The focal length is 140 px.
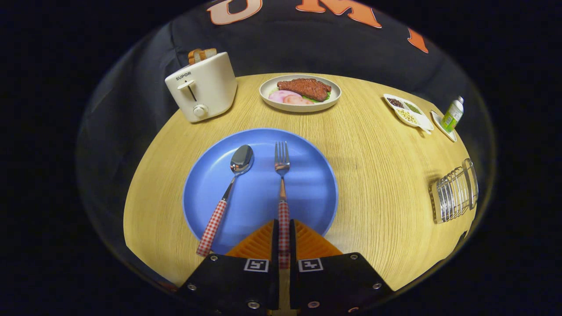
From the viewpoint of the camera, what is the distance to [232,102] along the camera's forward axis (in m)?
0.351

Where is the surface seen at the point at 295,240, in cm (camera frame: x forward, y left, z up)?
(9.8, -0.9, -6.9)

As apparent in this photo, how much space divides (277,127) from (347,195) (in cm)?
19.2

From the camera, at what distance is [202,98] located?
247 millimetres

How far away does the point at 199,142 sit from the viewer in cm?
26.9

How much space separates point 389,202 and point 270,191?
18.5 centimetres

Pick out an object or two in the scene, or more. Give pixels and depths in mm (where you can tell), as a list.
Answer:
- wire cutlery holder (454, 191)
- small green bottle (452, 115)
- fork (282, 184): 189 mm
- cream toaster (203, 87): 222 mm
- spoon (225, 199): 168 mm
- blue plate (307, 184): 192 mm

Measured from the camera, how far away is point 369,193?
7.35 inches

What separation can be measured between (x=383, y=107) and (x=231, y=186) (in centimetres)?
42.4

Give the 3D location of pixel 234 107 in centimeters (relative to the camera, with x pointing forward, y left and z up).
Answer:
(33.4, 12.9, 16.8)

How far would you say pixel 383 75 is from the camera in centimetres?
40.7

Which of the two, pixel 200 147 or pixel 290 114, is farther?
pixel 290 114

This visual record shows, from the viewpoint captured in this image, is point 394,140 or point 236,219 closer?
point 236,219

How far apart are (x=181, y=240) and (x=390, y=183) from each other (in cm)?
36.1

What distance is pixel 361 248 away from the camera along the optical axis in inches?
5.68

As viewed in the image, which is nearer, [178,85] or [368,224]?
[368,224]

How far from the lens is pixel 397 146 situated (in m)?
0.224

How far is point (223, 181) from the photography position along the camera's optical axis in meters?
0.204
